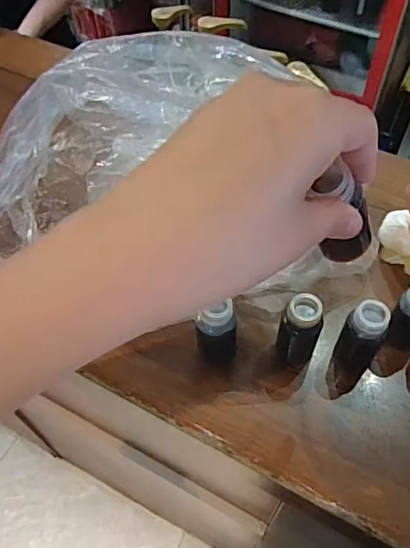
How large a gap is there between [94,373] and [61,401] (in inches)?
17.97

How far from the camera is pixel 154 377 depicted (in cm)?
33.4

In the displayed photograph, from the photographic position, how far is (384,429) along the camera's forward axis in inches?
12.04

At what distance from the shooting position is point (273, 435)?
0.306 m

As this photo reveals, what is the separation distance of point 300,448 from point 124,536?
1.241 m

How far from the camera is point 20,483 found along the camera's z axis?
4.602 ft

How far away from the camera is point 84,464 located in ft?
4.661

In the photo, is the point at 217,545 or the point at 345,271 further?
the point at 217,545

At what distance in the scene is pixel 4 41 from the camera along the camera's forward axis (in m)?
0.631

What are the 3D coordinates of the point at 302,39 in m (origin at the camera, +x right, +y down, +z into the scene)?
(0.354, -0.836, 1.716)

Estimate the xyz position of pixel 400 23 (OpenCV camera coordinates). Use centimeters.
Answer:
(56.5, -71.8, 136.5)

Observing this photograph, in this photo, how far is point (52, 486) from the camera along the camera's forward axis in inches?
54.91

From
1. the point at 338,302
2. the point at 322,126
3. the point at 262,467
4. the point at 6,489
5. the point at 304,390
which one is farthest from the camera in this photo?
the point at 6,489

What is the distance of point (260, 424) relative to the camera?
12.26 inches

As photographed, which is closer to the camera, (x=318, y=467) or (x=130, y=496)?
(x=318, y=467)

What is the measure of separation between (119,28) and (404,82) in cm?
110.7

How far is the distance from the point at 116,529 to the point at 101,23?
1789 millimetres

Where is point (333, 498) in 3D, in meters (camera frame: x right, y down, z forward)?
(0.081, 0.141, 0.281)

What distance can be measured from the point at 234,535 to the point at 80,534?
1.487 ft

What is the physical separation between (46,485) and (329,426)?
1341mm

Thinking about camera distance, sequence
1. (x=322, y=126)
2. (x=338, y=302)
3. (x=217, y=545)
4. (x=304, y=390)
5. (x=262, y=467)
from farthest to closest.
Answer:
(x=217, y=545) > (x=338, y=302) > (x=304, y=390) > (x=262, y=467) > (x=322, y=126)

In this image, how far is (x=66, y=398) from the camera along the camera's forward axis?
75.3cm

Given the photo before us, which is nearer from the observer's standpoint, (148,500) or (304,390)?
(304,390)
